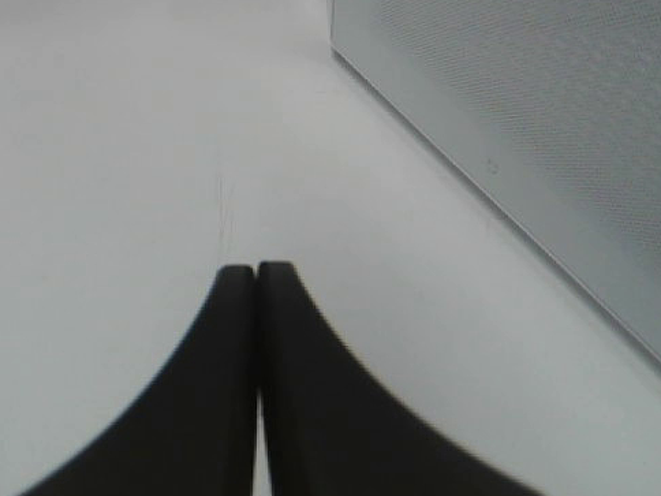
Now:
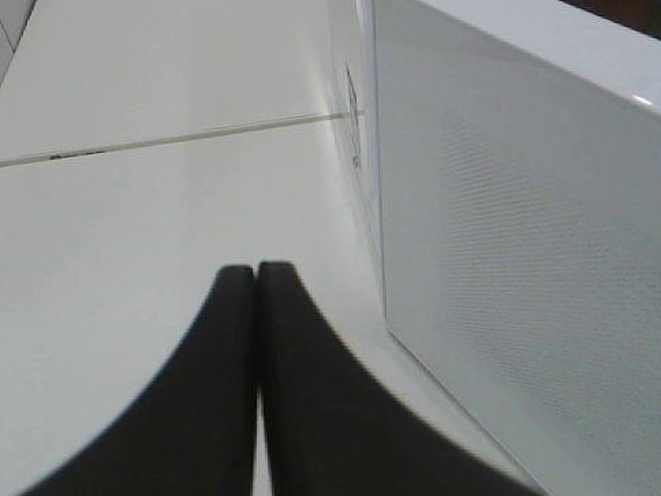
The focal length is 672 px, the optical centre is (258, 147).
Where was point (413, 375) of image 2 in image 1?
[346, 81]
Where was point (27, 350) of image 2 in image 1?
[42, 50]
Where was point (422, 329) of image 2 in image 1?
[357, 36]
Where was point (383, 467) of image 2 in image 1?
on the gripper
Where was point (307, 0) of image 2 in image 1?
out of view
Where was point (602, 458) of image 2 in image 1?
[465, 87]
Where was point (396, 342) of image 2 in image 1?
[337, 62]
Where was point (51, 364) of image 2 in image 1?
[61, 59]
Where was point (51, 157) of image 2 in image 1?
out of view
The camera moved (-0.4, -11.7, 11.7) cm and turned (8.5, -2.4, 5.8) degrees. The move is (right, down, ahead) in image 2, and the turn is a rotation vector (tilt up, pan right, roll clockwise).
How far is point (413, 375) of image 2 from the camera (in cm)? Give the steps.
Match in image 1: (346, 81)
Lens distortion: small
Corrected for the turn = (346, 81) rotated by (-8.5, 2.4, -5.8) degrees = (372, 171)
Parallax in y = 171 - 375 = -204 px
Pixels from centre = 171 - 147 = 24 px
Depth = (focal length × move down - pixels from centre × move ahead) / parallax = (672 × (-11.7) - 24 × 11.7) / (-204) = (-7862.4 - 280.8) / (-204) = -8143.2 / (-204) = 39.9 cm
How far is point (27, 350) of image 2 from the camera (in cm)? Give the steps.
Match in image 1: (42, 50)
Lens distortion: small
Corrected for the turn = (42, 50) rotated by (-8.5, 2.4, -5.8) degrees = (71, 171)
Parallax in y = 171 - 350 = -179 px
Pixels from centre = 171 - 147 = 24 px
Depth = (focal length × move down - pixels from centre × move ahead) / parallax = (672 × (-11.7) - 24 × 11.7) / (-179) = (-7862.4 - 280.8) / (-179) = -8143.2 / (-179) = 45.5 cm
